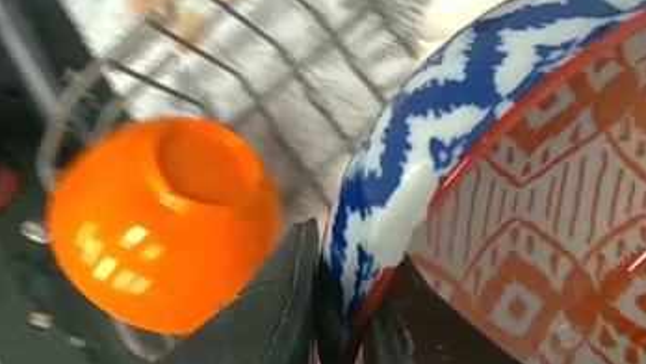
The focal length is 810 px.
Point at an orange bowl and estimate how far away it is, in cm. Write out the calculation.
Pixel: (166, 214)
Edge pixels: (87, 297), (242, 142)
Size in the image = √((242 − 87)² + (297 − 142)²) = 219 px
Actual size ≈ 10.0 cm
Depth = focal length × actual size / size in the image = 810 × 10.0 / 219 = 37.0 cm
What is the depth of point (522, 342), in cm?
17.5
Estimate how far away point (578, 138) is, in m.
0.166
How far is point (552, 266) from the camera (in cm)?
17.6
